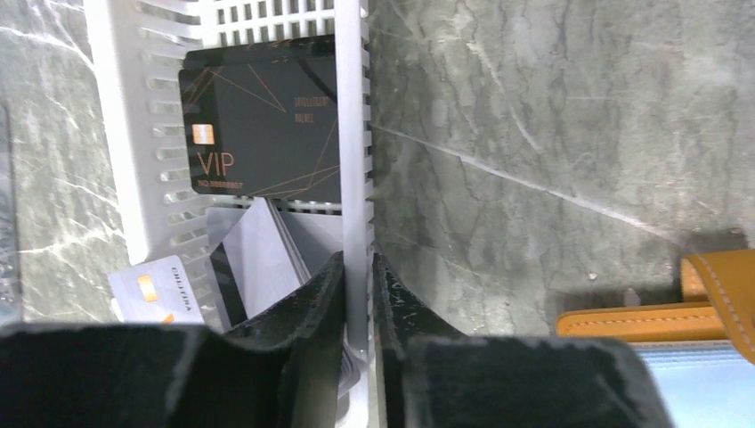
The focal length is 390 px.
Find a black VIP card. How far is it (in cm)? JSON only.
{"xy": [260, 109], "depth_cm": 15.5}
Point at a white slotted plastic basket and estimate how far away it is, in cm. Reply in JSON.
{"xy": [145, 31], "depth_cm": 15.4}
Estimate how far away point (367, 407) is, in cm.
13.5
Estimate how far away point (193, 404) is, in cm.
3.5
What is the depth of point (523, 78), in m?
0.14
